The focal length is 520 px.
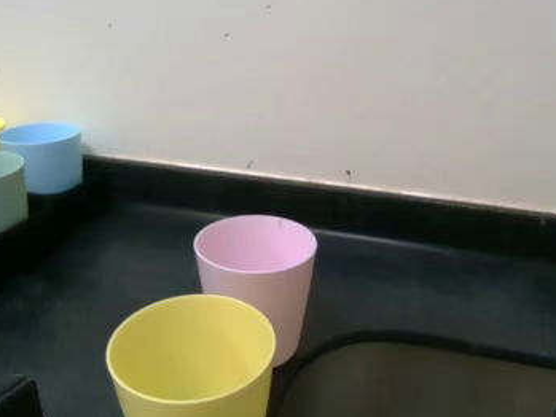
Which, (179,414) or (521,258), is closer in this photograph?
(179,414)

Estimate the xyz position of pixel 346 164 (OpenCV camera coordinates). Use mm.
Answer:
(66, -41, 498)

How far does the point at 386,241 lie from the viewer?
1.627 feet

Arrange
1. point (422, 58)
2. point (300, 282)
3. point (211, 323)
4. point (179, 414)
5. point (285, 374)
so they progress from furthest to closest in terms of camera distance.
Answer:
point (422, 58) → point (285, 374) → point (300, 282) → point (211, 323) → point (179, 414)

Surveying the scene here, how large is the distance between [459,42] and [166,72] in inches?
10.64

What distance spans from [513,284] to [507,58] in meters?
0.187

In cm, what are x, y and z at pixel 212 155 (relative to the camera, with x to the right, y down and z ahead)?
(-6.5, -5.3, 53.3)

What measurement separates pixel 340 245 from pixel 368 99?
0.136m

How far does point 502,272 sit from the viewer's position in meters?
0.444

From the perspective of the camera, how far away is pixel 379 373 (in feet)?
1.121

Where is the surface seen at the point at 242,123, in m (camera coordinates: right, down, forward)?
(-0.033, -0.082, 0.511)

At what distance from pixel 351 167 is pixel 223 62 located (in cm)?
15.4

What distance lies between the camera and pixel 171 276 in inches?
17.41

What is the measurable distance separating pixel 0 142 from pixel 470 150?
430 mm

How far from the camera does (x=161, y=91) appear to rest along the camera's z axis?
52.2 centimetres

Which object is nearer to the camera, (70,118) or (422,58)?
(422,58)

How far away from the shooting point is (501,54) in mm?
427

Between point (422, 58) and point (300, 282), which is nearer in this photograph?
point (300, 282)

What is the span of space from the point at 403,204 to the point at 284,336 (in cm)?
20.9

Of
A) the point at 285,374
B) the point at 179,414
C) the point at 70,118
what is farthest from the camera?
the point at 70,118

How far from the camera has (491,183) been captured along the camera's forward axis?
468 millimetres

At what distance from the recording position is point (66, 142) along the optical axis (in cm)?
49.9

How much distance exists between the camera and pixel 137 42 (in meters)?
0.510
